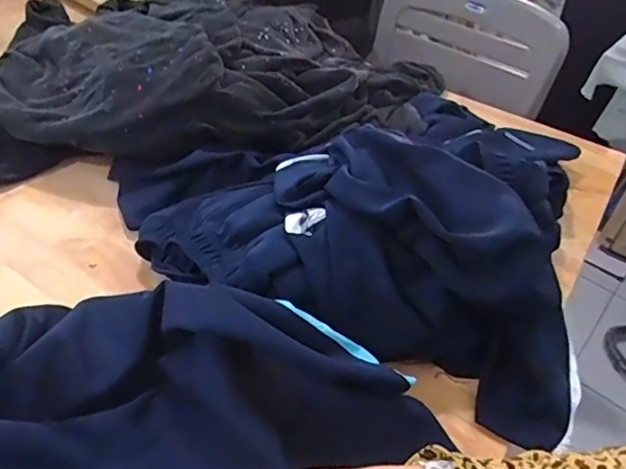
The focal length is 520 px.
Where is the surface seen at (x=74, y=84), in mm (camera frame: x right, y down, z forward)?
(-333, -210, 715)

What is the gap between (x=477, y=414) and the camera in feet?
1.731

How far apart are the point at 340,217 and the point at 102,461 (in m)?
0.298

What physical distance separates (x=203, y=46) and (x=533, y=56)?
2.179ft

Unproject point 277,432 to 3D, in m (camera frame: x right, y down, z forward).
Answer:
(-0.030, 0.168, 0.452)

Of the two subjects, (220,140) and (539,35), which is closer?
(220,140)

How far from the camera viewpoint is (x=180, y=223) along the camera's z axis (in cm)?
59.9

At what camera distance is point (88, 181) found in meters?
0.715

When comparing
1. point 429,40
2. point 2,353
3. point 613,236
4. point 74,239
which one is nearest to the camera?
point 2,353

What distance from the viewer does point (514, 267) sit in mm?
503

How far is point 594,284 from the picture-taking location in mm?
1717

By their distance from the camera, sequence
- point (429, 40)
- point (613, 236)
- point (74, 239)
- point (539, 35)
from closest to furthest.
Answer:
1. point (74, 239)
2. point (539, 35)
3. point (429, 40)
4. point (613, 236)

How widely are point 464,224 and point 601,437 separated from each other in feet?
3.901

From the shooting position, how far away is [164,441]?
0.466m

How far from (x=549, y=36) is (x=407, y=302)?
2.357ft

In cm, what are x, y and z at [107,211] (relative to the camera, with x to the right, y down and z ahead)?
(-26.9, -3.1, 67.9)

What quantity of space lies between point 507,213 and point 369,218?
13.0 centimetres

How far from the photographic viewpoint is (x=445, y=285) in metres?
0.505

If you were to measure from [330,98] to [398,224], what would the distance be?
28.2cm

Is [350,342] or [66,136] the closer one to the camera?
[350,342]

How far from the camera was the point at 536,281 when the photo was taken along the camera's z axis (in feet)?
1.689

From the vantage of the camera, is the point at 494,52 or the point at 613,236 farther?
the point at 613,236

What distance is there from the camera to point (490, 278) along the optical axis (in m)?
0.501
